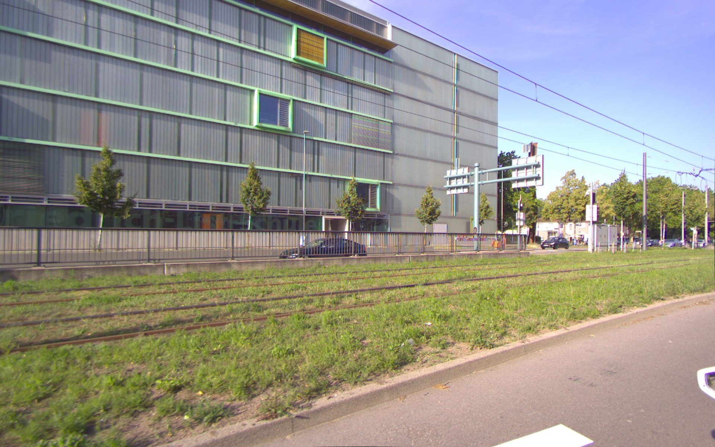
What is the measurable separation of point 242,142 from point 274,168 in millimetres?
3734

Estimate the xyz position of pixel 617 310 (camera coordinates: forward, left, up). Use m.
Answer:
(6.11, -4.30, -1.35)

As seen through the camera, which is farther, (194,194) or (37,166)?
(194,194)

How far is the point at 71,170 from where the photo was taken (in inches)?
1072

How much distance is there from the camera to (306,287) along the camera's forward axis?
332 inches

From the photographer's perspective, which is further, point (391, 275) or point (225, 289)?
point (391, 275)

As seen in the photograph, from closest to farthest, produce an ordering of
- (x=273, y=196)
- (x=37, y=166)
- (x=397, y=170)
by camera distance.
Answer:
(x=37, y=166) → (x=273, y=196) → (x=397, y=170)

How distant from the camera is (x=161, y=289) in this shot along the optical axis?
7.99 meters

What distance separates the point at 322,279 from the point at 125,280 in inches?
197

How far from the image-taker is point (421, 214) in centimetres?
4170

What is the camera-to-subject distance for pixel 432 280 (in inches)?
386

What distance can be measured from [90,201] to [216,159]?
1111cm

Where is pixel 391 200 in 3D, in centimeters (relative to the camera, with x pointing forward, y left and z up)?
(4518, -384, 297)

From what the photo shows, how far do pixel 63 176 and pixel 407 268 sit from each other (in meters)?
27.7

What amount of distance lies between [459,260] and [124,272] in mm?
12950

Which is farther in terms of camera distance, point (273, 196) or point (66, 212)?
point (273, 196)

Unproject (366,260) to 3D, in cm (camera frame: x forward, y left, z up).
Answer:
(1505, -26, -137)

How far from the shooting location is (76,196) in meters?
23.3

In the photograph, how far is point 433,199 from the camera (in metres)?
41.6

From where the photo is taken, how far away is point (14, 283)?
27.6 ft

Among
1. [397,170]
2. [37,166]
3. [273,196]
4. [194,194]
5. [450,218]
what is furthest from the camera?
[450,218]

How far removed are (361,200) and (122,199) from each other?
20.4m

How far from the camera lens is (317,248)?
46.8 ft
